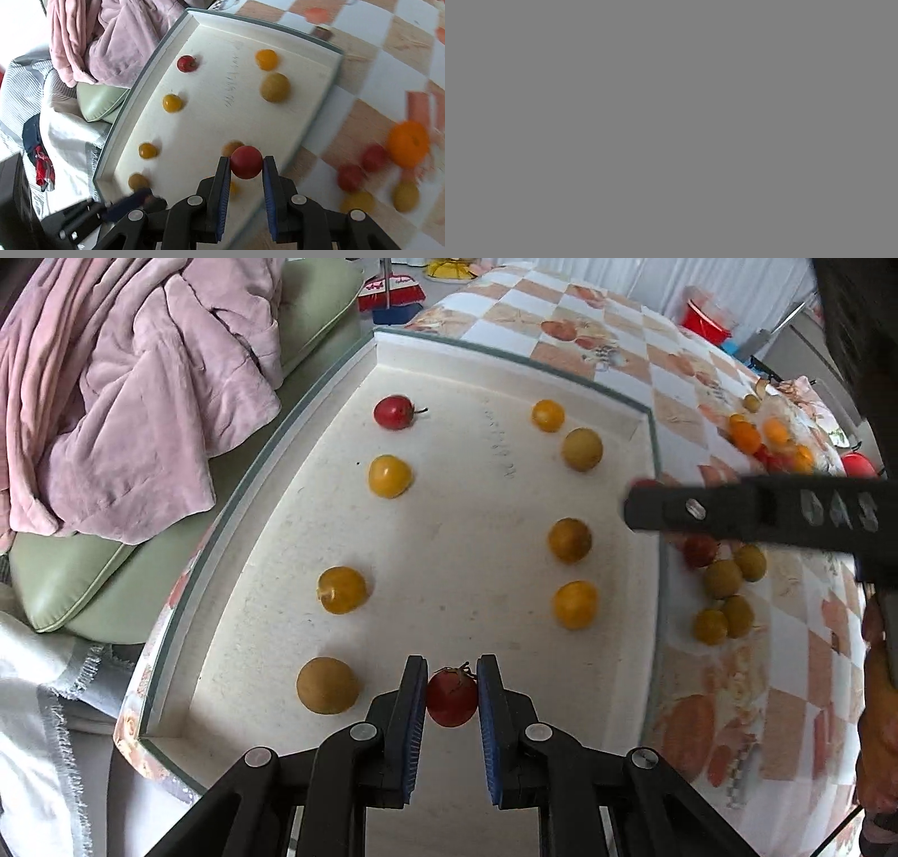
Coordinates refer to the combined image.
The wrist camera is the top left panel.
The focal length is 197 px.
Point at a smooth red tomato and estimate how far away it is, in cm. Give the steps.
Position in the image: (246, 157)
Edge pixels: (246, 145), (246, 179)
Apparent size = 179 - 145 = 34 px
True size ≈ 2.0 cm
Distance from the camera = focal length * true size / apparent size = 197 * 2.0 / 34 = 11.6 cm
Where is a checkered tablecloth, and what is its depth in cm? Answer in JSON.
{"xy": [394, 29], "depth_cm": 16.2}
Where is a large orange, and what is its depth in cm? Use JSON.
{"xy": [407, 148], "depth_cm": 10.7}
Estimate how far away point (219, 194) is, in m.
0.079
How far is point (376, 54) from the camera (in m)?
0.164
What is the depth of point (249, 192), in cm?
16.8
